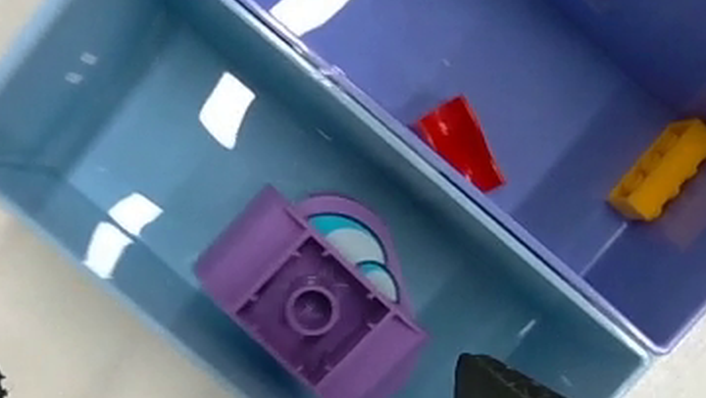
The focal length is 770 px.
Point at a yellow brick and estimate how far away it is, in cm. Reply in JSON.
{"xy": [687, 144], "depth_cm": 22.8}
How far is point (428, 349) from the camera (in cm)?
25.5
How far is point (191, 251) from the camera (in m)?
0.25
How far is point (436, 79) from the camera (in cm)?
24.3
